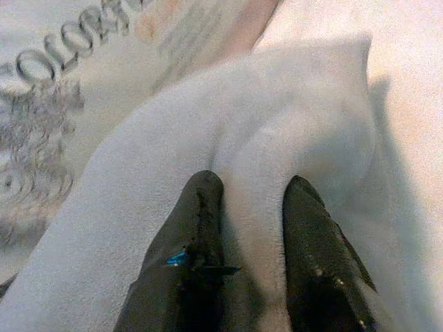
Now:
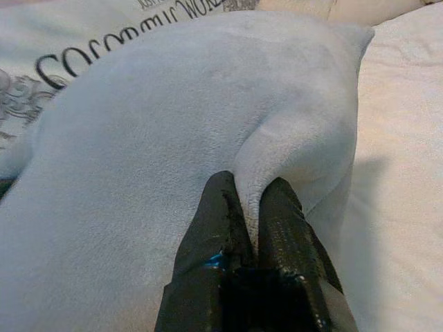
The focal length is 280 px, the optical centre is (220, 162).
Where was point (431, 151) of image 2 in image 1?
out of view
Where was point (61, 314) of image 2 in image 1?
out of view
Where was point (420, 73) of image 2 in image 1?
out of view
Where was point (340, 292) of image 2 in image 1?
on the gripper
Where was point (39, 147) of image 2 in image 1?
out of view
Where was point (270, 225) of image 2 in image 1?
on the gripper
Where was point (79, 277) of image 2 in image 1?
out of view
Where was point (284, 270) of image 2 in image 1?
on the gripper
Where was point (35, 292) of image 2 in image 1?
out of view
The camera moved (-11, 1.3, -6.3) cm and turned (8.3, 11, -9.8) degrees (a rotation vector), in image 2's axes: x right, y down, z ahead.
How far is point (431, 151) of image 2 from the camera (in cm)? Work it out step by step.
In image 1: out of view, so can't triangulate
Depth ≈ 37.0 cm
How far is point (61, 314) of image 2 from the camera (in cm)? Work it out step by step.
In image 1: out of view, so can't triangulate
Depth ≈ 8.3 cm
